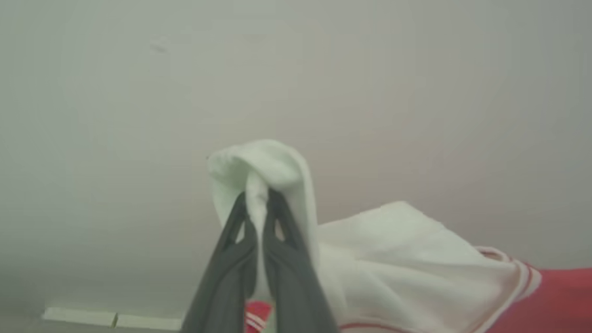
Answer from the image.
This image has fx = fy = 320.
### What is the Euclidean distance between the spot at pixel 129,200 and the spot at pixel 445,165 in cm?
34.4

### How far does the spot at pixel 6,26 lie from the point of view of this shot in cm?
25.8

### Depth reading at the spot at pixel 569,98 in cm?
31.8

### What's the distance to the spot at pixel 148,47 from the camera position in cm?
27.4

